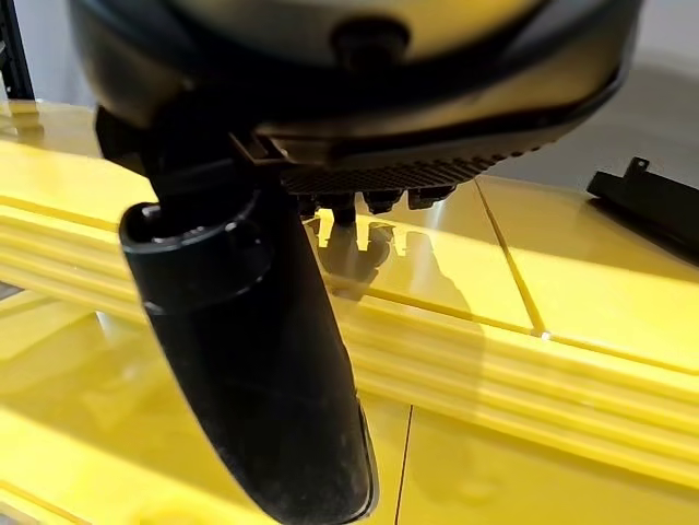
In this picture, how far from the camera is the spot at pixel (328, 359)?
Roughly 7.7 centimetres.
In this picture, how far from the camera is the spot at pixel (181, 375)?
Roughly 6.6 centimetres.
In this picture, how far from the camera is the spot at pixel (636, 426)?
Roughly 13.0 centimetres.
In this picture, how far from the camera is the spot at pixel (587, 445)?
Roughly 13.8 centimetres.
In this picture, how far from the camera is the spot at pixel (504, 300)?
Roughly 15.4 centimetres.
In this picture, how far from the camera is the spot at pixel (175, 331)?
Roughly 6.0 centimetres.
